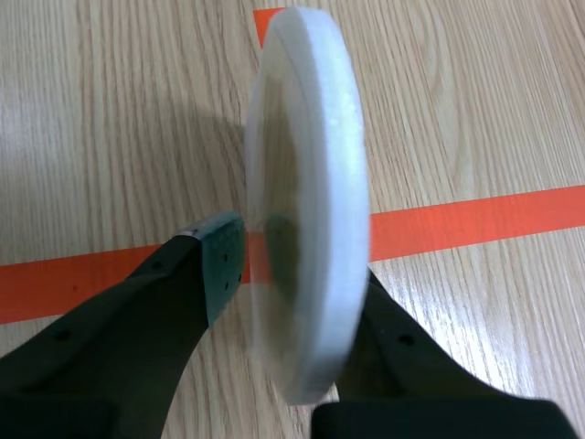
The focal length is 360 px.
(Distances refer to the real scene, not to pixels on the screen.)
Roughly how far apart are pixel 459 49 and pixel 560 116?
2.58 inches

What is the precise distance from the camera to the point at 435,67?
0.585 ft

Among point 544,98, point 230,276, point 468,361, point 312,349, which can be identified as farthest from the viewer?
point 544,98

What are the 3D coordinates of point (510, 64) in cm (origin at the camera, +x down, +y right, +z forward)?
(-8.2, 11.3, 18.8)

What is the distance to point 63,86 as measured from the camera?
0.141m

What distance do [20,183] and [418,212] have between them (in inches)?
6.32

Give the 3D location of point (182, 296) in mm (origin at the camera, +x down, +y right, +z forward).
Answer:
(20, -29, 89)

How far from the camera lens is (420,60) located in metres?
0.177

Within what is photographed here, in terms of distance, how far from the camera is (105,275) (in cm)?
13.1

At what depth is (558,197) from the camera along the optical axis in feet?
0.582

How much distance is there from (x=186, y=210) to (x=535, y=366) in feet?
0.544

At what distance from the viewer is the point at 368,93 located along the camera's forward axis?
0.168 metres

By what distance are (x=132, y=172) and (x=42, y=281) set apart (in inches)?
1.99

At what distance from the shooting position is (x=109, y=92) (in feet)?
0.473

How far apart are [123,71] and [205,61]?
0.034 meters

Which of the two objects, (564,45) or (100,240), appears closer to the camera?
(100,240)

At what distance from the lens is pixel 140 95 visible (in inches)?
5.77

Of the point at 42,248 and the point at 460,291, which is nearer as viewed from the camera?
the point at 42,248

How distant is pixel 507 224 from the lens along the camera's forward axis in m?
0.169

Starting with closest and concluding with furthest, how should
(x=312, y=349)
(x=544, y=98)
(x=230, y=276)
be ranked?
(x=312, y=349), (x=230, y=276), (x=544, y=98)

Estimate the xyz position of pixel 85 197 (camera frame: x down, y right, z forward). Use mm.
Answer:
(-8, -81, 135)

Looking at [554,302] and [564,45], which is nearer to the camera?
[554,302]

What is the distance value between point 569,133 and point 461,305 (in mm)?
114
